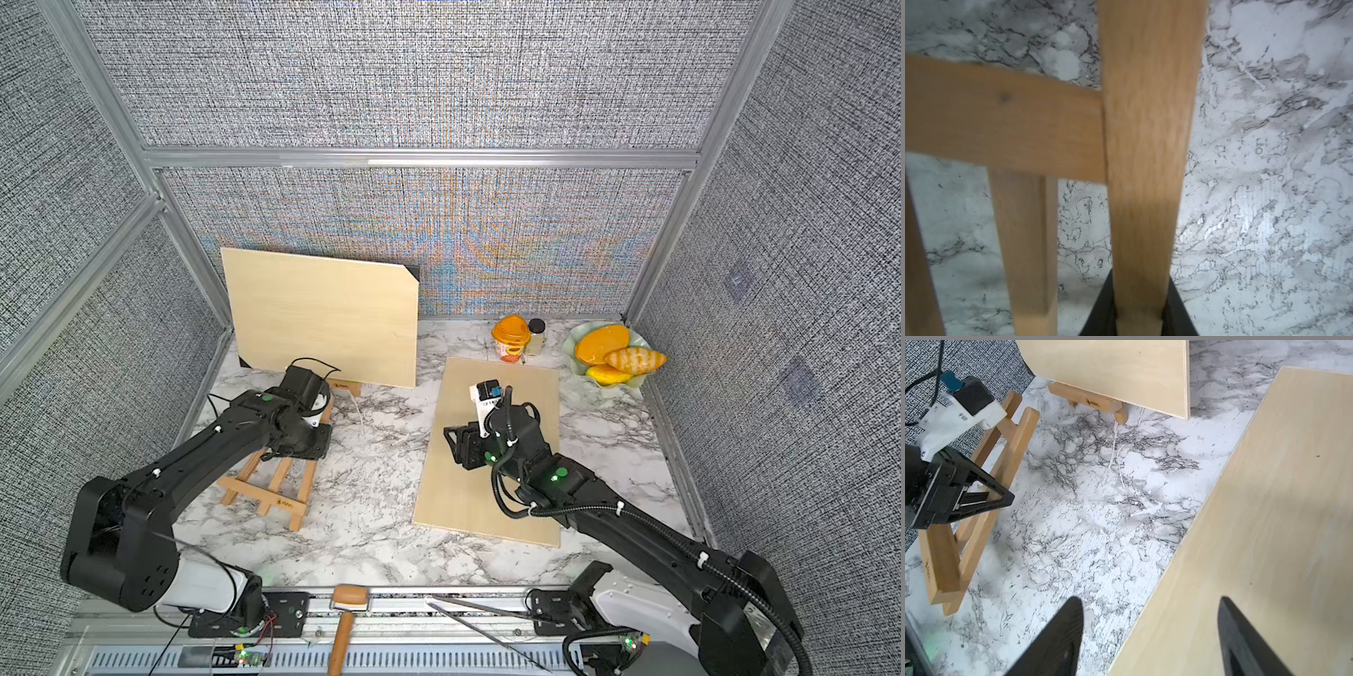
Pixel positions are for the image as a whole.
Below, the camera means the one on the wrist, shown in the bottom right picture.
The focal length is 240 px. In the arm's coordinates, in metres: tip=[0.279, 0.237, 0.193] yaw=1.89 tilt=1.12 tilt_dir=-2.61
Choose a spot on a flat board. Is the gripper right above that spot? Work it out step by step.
Flat board: at (1336, 527)
Spot straight below the gripper: (1223, 639)
Offset right in the image ~ 0.123 m
Offset up in the image ~ 0.085 m
Image right, in the arm's axes = (cos(yaw), sin(yaw)) = (cos(1.89), sin(1.89)) = (-0.314, 0.949)
Image up, in the arm's axes = (-sin(yaw), cos(yaw)) = (-0.949, -0.314)
Move = offset right * image right + offset up * image up = 0.123 * (-0.314, 0.949) + 0.085 * (-0.949, -0.314) = (-0.119, 0.090) m
Target = tip + move = (0.279, 0.237) + (-0.119, 0.090) = (0.160, 0.327) m
Length of the move = sqrt((-0.119)**2 + 0.090**2) = 0.149 m
Lined up (within 0.02 m)? 0.149 >= 0.02, so no
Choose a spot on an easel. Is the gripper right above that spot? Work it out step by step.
Easel: at (944, 565)
Spot straight below the gripper: (1223, 639)
Offset right in the image ~ -0.308 m
Offset up in the image ~ 0.067 m
Image right, in the arm's axes = (cos(yaw), sin(yaw)) = (cos(1.89), sin(1.89)) = (-0.314, 0.949)
Image up, in the arm's axes = (-sin(yaw), cos(yaw)) = (-0.949, -0.314)
Move = offset right * image right + offset up * image up = -0.308 * (-0.314, 0.949) + 0.067 * (-0.949, -0.314) = (0.033, -0.313) m
Target = tip + move = (0.279, 0.237) + (0.033, -0.313) = (0.312, -0.076) m
Length of the move = sqrt(0.033**2 + (-0.313)**2) = 0.315 m
Lined up (within 0.02 m)? 0.315 >= 0.02, so no
